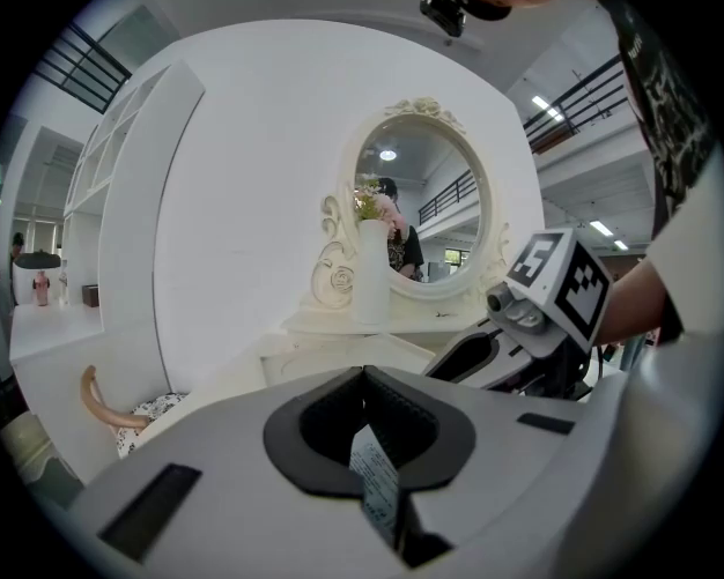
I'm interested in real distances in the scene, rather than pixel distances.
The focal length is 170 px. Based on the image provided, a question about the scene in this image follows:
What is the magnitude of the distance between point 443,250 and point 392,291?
221mm

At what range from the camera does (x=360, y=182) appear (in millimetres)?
338

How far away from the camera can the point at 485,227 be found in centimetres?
49.4

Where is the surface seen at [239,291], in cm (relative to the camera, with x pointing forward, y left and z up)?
(46.8, 37.2, -0.8)

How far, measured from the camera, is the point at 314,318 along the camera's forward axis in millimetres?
410

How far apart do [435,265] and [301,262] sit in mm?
399

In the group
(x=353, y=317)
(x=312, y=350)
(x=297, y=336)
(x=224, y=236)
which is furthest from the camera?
(x=224, y=236)

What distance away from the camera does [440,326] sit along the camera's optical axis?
1.311 ft

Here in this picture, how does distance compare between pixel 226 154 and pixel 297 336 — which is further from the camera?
pixel 226 154

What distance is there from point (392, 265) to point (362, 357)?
30.4cm

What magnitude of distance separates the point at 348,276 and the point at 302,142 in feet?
1.451

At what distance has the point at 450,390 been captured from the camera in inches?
2.73

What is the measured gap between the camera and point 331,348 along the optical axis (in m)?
0.282

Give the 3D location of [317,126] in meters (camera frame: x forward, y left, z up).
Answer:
(0.413, 0.140, 0.511)

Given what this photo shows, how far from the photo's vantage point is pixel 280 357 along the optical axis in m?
0.232

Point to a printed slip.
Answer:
(376, 481)

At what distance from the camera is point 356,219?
0.384 metres

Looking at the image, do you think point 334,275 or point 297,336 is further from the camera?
point 334,275
